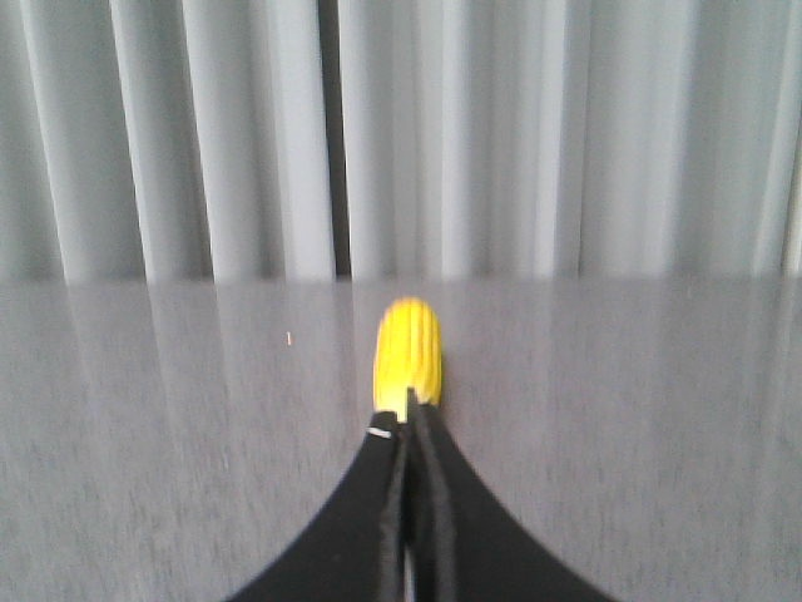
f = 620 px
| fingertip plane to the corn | 0.27 meters. |
